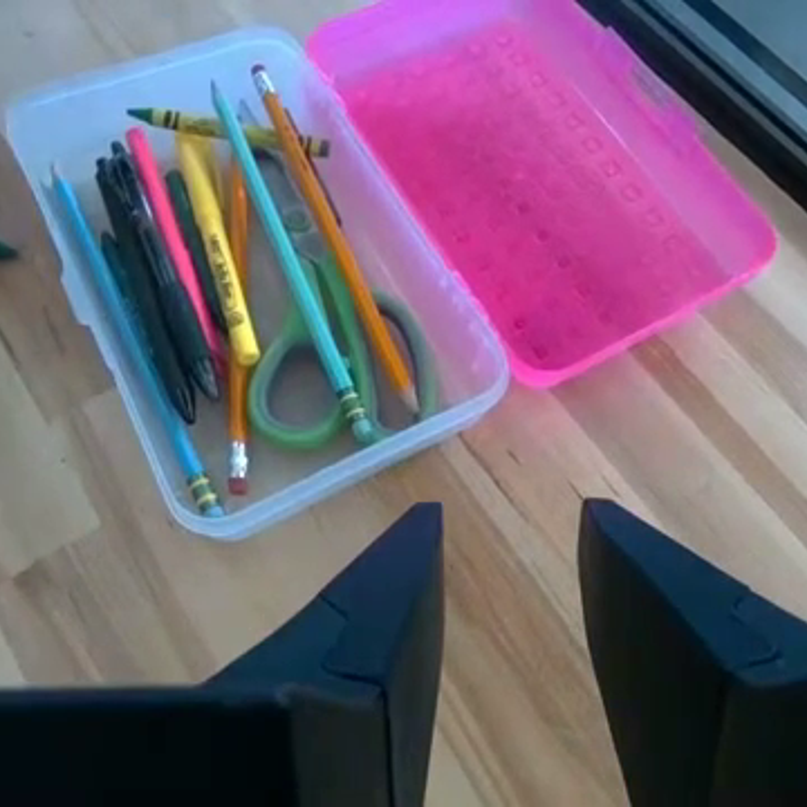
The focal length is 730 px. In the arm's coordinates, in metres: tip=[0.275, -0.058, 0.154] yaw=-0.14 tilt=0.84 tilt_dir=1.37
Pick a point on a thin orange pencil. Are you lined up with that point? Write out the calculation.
Thin orange pencil: at (384, 346)
Going straight down, the gripper lands at: (434, 678)
Offset right in the image ≈ -0.022 m
Offset up in the image ≈ 0.127 m
Image right, in the arm's axes = (cos(yaw), sin(yaw)) = (cos(-0.14), sin(-0.14)) = (0.990, -0.140)
Image up, in the arm's axes = (-sin(yaw), cos(yaw)) = (0.140, 0.990)
Move = offset right × image right + offset up × image up = -0.022 × (0.990, -0.140) + 0.127 × (0.140, 0.990) = (-0.004, 0.129) m
Target = tip + move = (0.275, -0.058) + (-0.004, 0.129) = (0.271, 0.071) m
Distance to move = √((-0.004)² + 0.129²) = 0.129 m
Lined up (within 0.02 m)? 0.129 ≥ 0.02, so no
